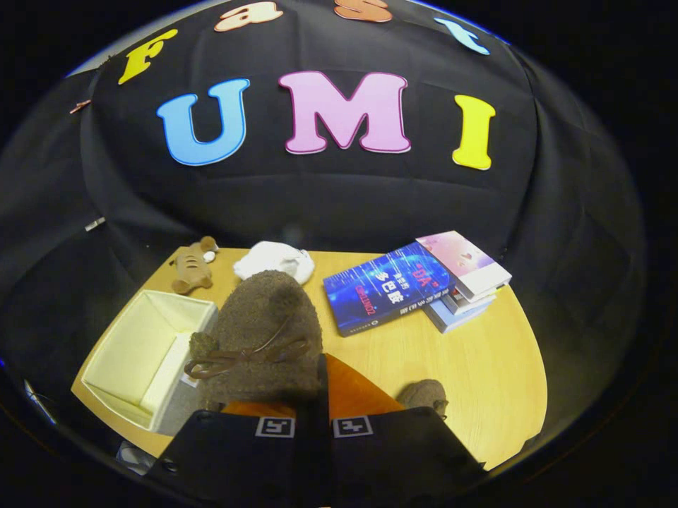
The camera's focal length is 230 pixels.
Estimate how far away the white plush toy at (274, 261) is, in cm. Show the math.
Actual size ≈ 17.8 cm
Opposite edges: (240, 259), (314, 265)
Apparent size = √((314 - 240)² + (265 - 259)²) = 74 px
Depth = focal length · actual size / apparent size = 230 · 17.8 / 74 = 55.3 cm
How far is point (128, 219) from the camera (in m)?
0.77
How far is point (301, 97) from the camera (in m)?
0.47
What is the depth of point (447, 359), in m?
0.37
